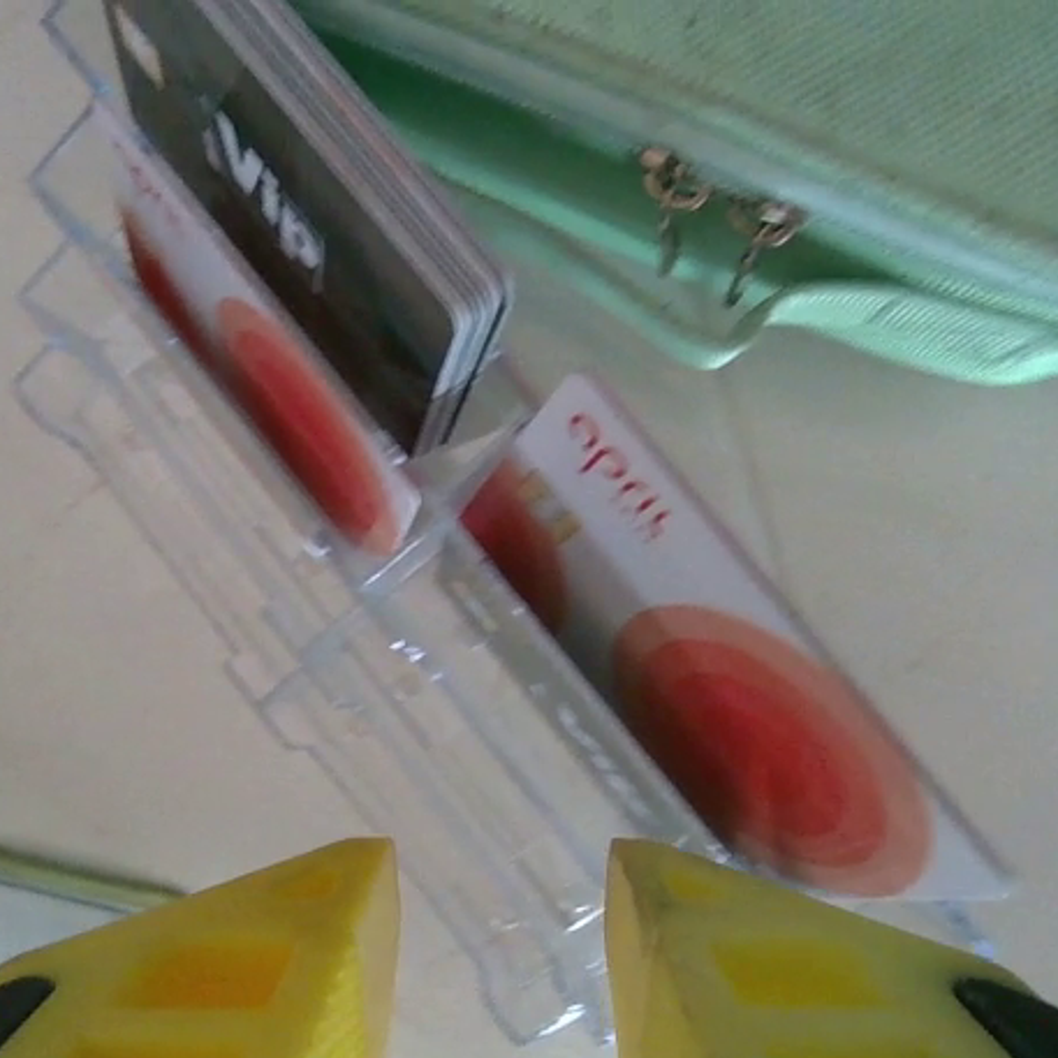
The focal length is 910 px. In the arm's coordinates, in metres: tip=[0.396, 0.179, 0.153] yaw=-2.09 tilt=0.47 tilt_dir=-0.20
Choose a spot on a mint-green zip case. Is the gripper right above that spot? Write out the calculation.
Mint-green zip case: pixel (980, 190)
Where the gripper would land: (583, 677)
Error right in the image ≈ 0.062 m
Error up in the image ≈ 0.086 m
Image right, in the arm's axes = (cos(yaw), sin(yaw)) = (cos(-2.09), sin(-2.09)) = (-0.496, -0.868)
Image up, in the arm's axes = (-sin(yaw), cos(yaw)) = (0.868, -0.496)
Move = error right * image right + error up * image up = 0.062 * (-0.496, -0.868) + 0.086 * (0.868, -0.496) = (0.044, -0.096) m
New position = tip + move = (0.396, 0.179) + (0.044, -0.096) = (0.440, 0.083) m
Distance to move = sqrt(0.044^2 + (-0.096)^2) = 0.106 m
Lined up (within 0.02 m)? 0.106 >= 0.02, so no
